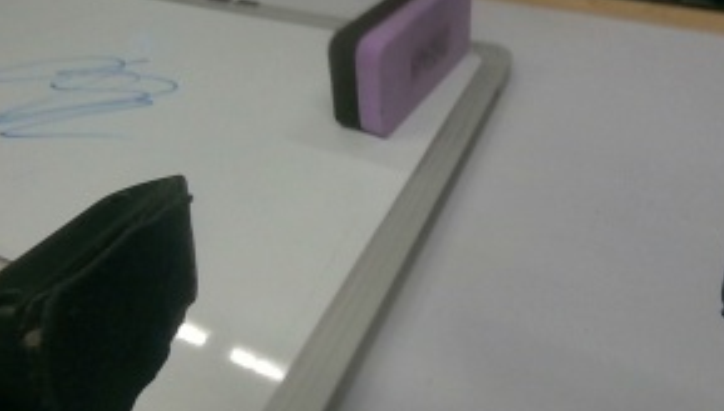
Operator: How much further from the camera does the spot at pixel (549, 11) appear to be than the spot at pixel (427, 216)?
Robot: 17.6 cm
Operator: Is it the case that the spot at pixel (602, 16) lies farther from the camera than the spot at pixel (710, 206)? Write 1 for yes and 0 for no.
Robot: 1
Operator: Tell me the distance from the camera to the spot at pixel (159, 68).
Robot: 33.4 cm
Operator: Find the distance between the spot at pixel (720, 284) and the camera.
Robot: 20.3 cm
